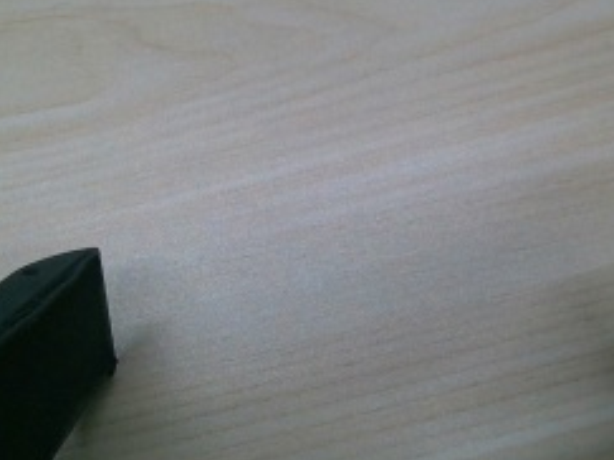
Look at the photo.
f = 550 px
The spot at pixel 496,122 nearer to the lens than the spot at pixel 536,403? No
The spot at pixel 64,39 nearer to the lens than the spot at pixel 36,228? No
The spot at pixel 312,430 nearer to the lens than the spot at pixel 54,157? Yes
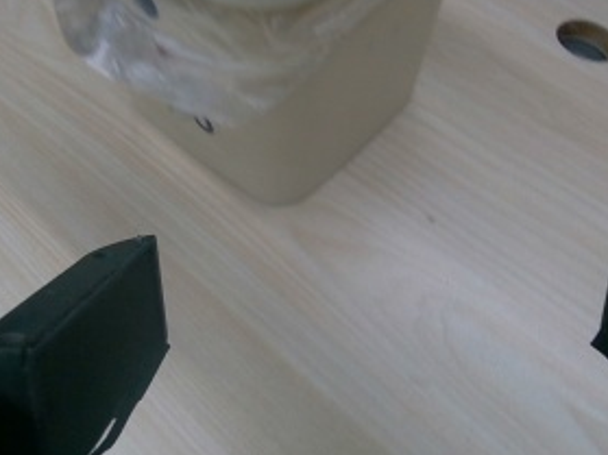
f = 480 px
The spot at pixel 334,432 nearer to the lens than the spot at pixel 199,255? Yes
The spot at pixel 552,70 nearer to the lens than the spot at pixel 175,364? No
